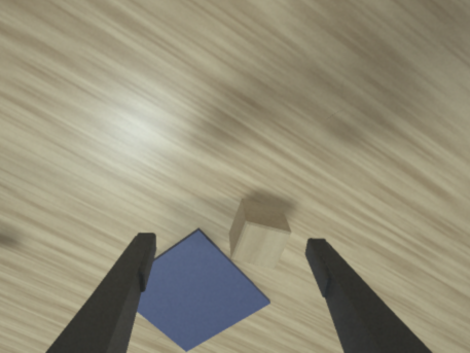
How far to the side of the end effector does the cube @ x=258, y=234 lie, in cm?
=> right: 1.9
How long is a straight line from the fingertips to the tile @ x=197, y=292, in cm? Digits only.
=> 12.3
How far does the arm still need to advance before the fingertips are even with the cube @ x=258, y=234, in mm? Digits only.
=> 44
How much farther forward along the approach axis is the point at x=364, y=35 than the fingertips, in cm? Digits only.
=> 7.4
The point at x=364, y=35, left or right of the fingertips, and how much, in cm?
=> right: 7.6
